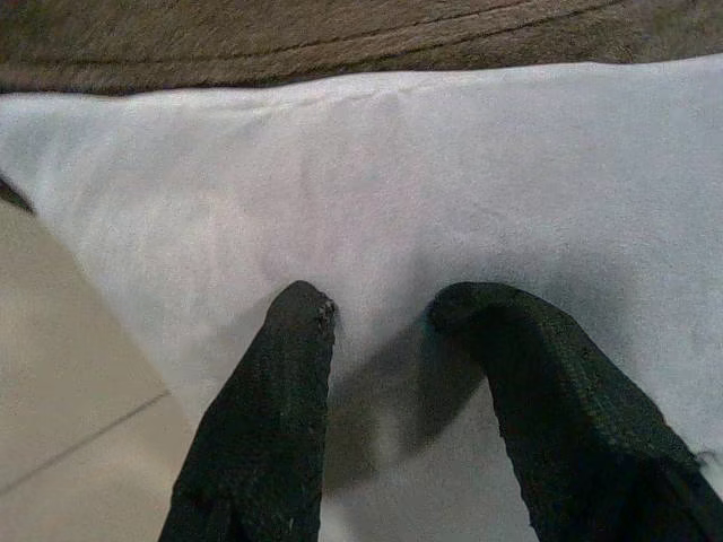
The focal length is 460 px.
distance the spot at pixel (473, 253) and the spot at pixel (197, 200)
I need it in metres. 0.068
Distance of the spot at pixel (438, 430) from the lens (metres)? 0.105
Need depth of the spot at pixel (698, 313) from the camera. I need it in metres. 0.097
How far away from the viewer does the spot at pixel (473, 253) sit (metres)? 0.103
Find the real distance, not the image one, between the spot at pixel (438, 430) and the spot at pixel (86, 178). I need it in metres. 0.108
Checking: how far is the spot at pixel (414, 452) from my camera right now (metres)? 0.105
